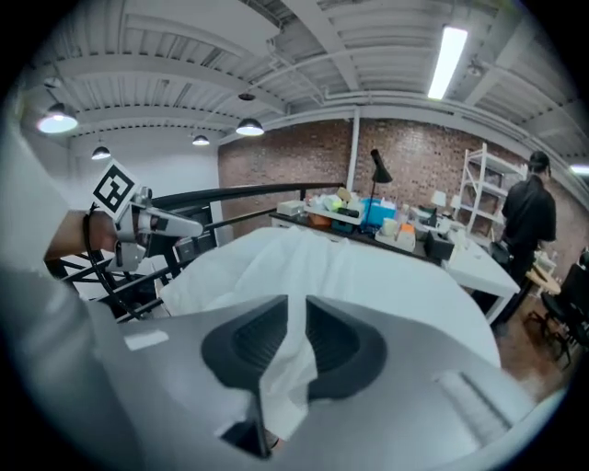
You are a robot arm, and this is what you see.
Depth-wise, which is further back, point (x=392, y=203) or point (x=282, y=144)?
point (x=282, y=144)
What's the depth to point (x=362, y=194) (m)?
approximately 2.63 m
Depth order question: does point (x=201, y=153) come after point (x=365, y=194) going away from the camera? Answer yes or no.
yes
